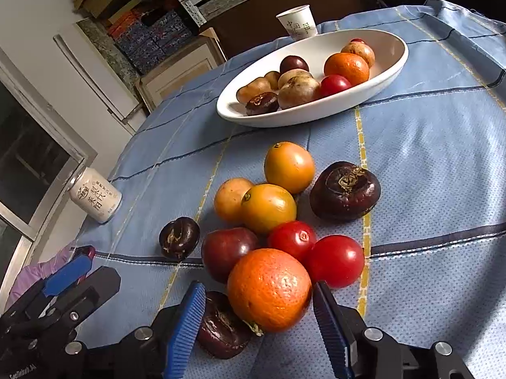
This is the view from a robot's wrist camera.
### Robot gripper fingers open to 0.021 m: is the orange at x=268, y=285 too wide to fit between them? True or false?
true

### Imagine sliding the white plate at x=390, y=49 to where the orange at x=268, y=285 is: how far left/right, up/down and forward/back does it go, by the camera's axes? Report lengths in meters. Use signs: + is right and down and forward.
(-0.159, 0.246, -0.111)

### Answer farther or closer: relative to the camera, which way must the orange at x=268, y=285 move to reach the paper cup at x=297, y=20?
farther

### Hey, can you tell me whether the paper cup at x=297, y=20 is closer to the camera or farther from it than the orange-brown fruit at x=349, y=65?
farther

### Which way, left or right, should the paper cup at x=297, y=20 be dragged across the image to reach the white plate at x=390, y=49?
right

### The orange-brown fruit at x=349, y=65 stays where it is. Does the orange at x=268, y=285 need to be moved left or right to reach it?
right

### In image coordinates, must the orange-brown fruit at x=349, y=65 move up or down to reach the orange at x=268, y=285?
down

